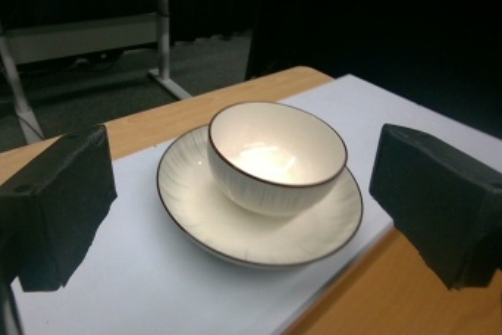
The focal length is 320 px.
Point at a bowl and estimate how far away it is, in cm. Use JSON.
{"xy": [276, 152], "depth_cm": 31.5}
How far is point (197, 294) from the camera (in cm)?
22.9
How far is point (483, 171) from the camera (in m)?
0.07
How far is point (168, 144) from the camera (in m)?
0.36
